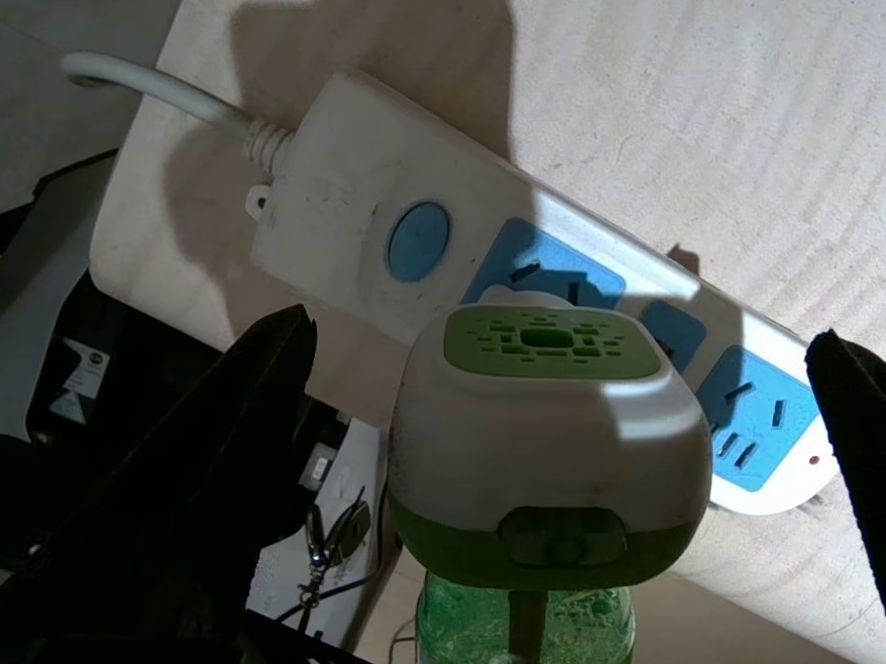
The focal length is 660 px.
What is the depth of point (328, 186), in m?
0.157
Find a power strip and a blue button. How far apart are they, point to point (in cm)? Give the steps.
Power strip: at (333, 191), depth ~ 15.8 cm
Blue button: at (419, 242), depth ~ 16.1 cm
Difference across the image ~ 2.3 cm
Depth difference = 16.1 - 15.8 = 0.3 cm
Total distance = sqrt(difference across the image**2 + depth difference**2) = sqrt(2.3**2 + 0.3**2) = 2.3 cm
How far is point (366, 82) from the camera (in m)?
0.154
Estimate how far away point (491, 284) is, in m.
0.164
